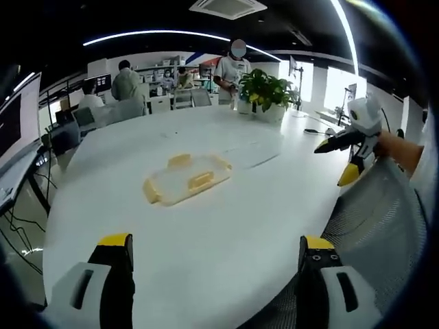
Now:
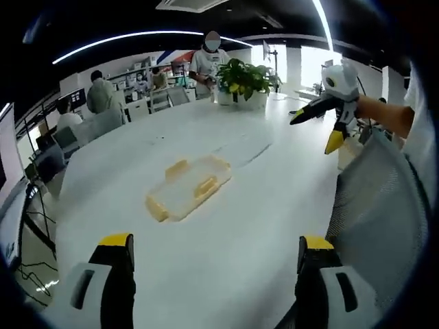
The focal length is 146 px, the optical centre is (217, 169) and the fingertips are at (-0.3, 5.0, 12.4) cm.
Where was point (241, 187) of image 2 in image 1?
[238, 188]
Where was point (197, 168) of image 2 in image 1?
[199, 163]
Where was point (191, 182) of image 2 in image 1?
[188, 174]
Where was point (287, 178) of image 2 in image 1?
[287, 188]
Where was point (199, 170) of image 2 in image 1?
[200, 165]
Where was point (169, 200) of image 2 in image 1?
[164, 186]
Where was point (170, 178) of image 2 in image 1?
[171, 168]
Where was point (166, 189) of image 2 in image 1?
[164, 176]
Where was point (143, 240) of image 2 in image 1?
[131, 218]
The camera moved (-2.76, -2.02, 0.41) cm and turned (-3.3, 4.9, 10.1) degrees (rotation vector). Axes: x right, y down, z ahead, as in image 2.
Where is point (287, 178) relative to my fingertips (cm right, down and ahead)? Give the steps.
In image 1: (287, 188)
Lens distortion: small
Corrected for the turn = (287, 188) rotated by (3.3, -4.9, -10.1) degrees = (273, 168)
Parallax in x = 273 - 287 = -14 px
Pixels from centre = 273 - 217 = 56 px
Depth = (focal length * move right - pixels from centre * move ahead) / parallax = (146 * (-2.76) - 56 * 0.41) / (-14) = (-402.96 - 22.96) / (-14) = -425.92 / (-14) = 30.4 cm
Right of the camera: about 15.8 cm
Down from the camera: about 2.1 cm
Offset = (right, down, depth) - fingertips = (15.8, 2.1, 30.4) - (-0.3, 5.0, 12.4) = (16.1, -2.9, 18.0) cm
If I closed now, would that point be between the fingertips? no
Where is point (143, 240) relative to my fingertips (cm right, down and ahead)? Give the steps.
In image 1: (131, 218)
Lens distortion: noticeable, but triangulation still works here
Corrected for the turn = (131, 218) rotated by (3.3, -4.9, -10.1) degrees = (125, 227)
Parallax in x = 125 - 143 = -18 px
Pixels from centre = 125 - 217 = -92 px
Depth = (focal length * move right - pixels from centre * move ahead) / parallax = (146 * (-2.76) - (-92) * 0.41) / (-18) = (-402.96 - (-37.72)) / (-18) = -365.24 / (-18) = 20.3 cm
Right of the camera: about -12.8 cm
Down from the camera: about 12.1 cm
Offset = (right, down, depth) - fingertips = (-12.8, 12.1, 20.3) - (-0.3, 5.0, 12.4) = (-12.5, 7.1, 7.9) cm
If I closed now, would that point be between the fingertips? no
